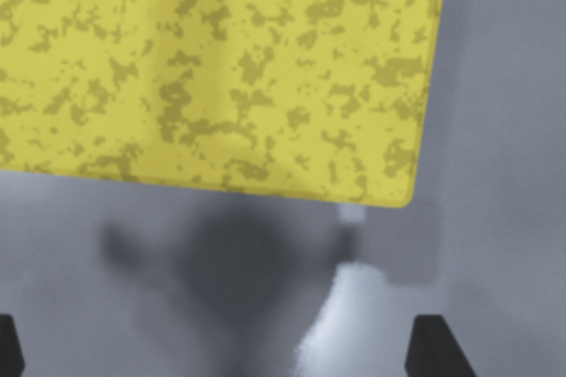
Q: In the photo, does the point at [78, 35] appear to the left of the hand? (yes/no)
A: yes
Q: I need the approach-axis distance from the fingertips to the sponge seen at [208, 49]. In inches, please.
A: 1.3 in
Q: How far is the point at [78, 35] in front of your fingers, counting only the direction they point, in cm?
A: 3.4 cm
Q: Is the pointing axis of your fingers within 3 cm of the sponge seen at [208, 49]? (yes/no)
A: no
